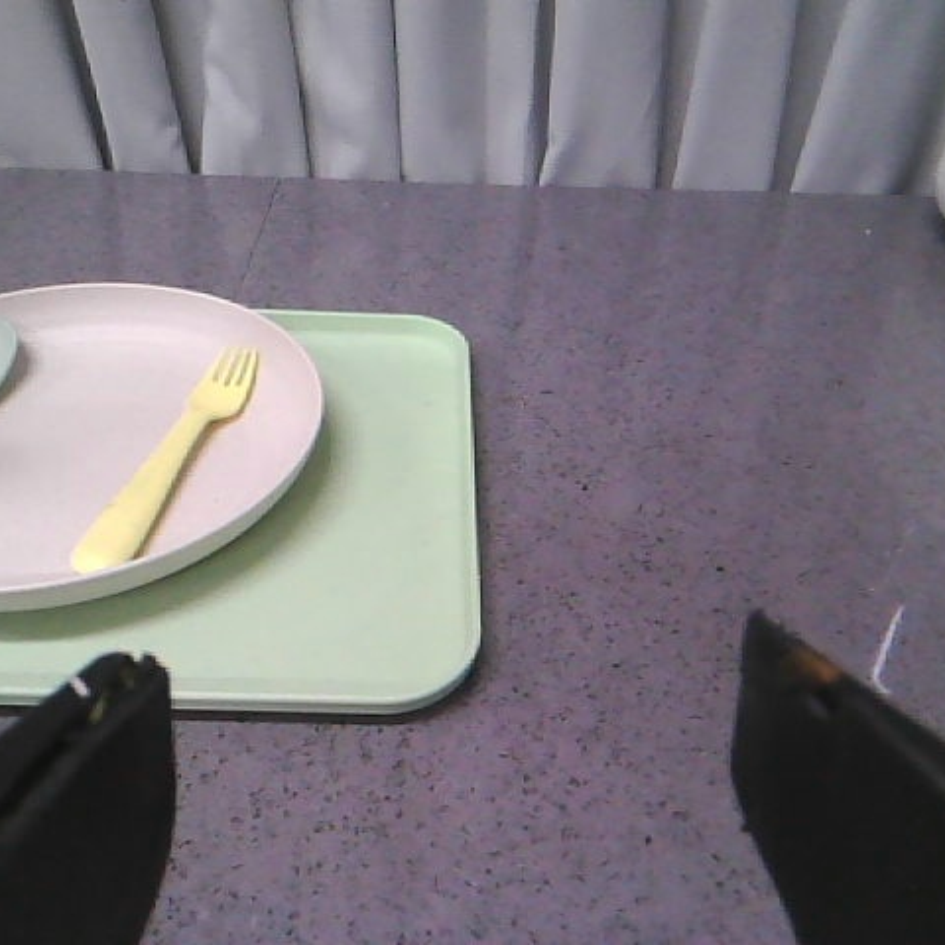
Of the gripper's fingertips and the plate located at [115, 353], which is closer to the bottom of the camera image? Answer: The gripper's fingertips are nearer the bottom of the camera image than the plate located at [115, 353].
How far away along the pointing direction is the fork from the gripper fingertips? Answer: Close to 25.6 cm.
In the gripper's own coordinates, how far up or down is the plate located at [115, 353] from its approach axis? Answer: In the gripper frame, the vertical correction needed to align with the plate located at [115, 353] is 6.0 cm down.
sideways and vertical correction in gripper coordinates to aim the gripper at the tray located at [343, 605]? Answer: The sideways and vertical offset from the gripper's axis to the tray located at [343, 605] is 3.6 cm to the left and 11.4 cm down.
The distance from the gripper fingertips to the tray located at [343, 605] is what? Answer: approx 25.5 cm
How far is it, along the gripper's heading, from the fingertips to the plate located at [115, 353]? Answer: Close to 39.5 cm.
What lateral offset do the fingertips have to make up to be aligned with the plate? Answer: 16.9 cm to the left, more or less.
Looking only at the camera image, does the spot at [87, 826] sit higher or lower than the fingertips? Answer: In the camera image, the spot at [87, 826] appears lower than the fingertips.
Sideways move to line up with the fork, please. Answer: 12.8 cm to the left to line up with the fork.
